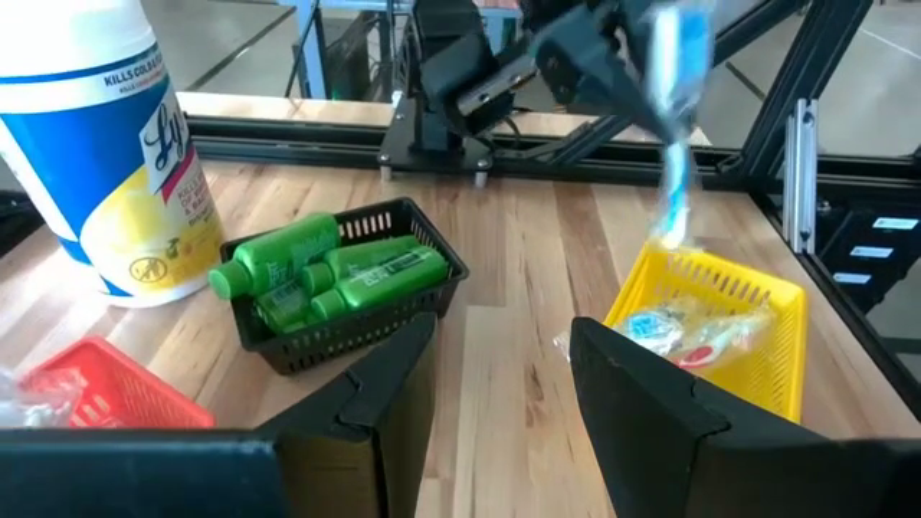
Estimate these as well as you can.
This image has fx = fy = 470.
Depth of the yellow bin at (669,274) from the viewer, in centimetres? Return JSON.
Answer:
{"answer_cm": 37.2}
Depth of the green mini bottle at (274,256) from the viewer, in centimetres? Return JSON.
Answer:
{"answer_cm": 31.5}
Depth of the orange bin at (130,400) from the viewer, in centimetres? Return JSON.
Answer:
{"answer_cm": 28.5}
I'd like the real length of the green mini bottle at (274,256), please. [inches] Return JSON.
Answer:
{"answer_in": 3.8}
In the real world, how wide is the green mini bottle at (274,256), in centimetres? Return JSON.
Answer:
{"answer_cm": 3.4}
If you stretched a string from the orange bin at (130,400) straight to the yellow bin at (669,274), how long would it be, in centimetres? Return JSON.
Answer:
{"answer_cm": 38.9}
